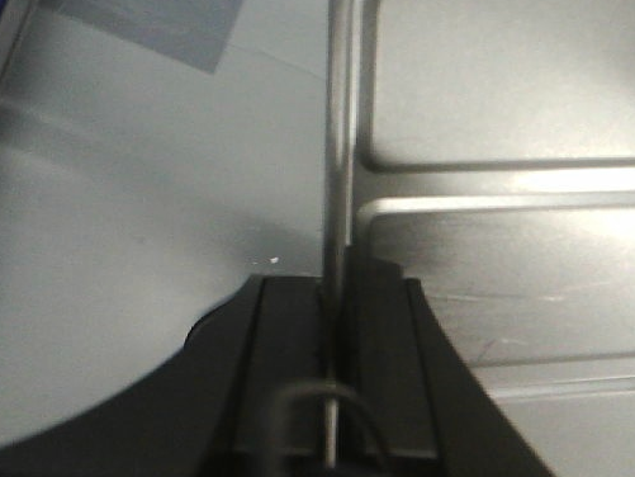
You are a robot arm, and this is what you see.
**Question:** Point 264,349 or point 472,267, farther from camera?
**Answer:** Probably point 472,267.

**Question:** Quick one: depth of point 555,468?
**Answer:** The depth is 6.2 inches.

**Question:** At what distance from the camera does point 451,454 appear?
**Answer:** I'd say 2.6 inches.

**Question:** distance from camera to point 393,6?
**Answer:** Its depth is about 4.6 inches.

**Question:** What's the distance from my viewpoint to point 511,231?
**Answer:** Point 511,231 sits about 5.2 inches away.

